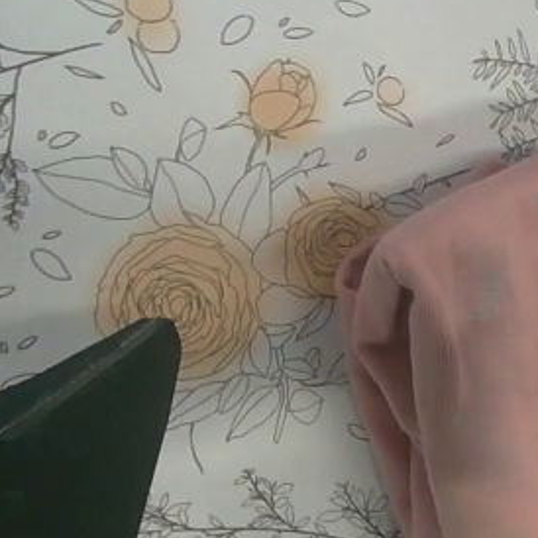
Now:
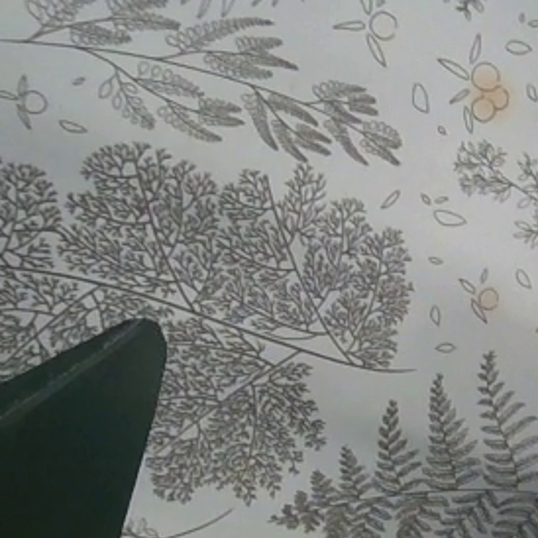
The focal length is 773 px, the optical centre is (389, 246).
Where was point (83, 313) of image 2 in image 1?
out of view
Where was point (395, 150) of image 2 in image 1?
out of view
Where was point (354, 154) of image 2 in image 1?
out of view
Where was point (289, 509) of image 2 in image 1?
out of view
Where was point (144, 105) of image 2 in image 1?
out of view
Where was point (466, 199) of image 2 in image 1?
out of view
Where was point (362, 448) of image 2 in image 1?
out of view
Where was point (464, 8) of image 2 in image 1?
out of view
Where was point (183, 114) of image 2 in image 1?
out of view
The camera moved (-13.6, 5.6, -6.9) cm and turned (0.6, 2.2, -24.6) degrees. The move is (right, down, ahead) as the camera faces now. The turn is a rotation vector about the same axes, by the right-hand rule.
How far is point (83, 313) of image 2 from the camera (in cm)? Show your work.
In image 1: out of view, so can't triangulate
Depth by eye ≈ 21.1 cm
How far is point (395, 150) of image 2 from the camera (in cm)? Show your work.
In image 1: out of view, so can't triangulate
Depth by eye ≈ 23.3 cm
